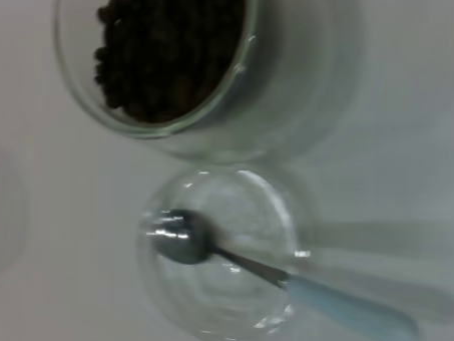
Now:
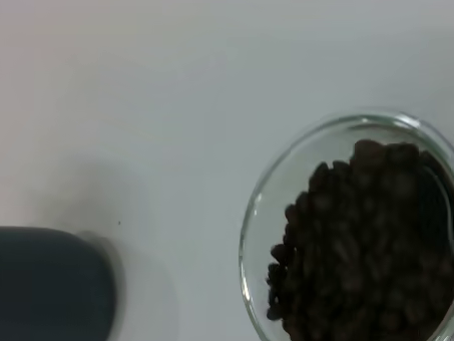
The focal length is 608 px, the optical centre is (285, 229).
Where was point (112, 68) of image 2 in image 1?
out of view
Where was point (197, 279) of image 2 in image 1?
[49, 143]
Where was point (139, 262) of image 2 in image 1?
out of view
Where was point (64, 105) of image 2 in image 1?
out of view
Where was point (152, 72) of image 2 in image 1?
out of view
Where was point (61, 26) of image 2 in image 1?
out of view
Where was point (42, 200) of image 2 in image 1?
out of view
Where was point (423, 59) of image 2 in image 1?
out of view
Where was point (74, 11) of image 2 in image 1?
out of view
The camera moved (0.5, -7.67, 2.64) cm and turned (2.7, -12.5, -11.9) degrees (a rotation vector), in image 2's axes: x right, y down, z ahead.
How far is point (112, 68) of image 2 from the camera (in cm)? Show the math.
In image 1: out of view, so can't triangulate
Depth by eye ≈ 41.1 cm
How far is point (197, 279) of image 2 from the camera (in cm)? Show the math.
In image 1: (49, 143)
Lens distortion: small
With the camera's turn undone = (49, 143) rotated by (-2.7, 12.5, 11.9) degrees = (210, 145)
Shift in y = 145 − 279 = -134 px
Pixels from centre = 145 − 229 = -84 px
Depth = (focal length × move down − pixels from centre × move ahead) ÷ shift = (608 × (-7.67) − (-84) × 2.64) ÷ (-134) = (-4663.36 − (-221.76)) ÷ (-134) = -4441.6 ÷ (-134) = 33.1 cm
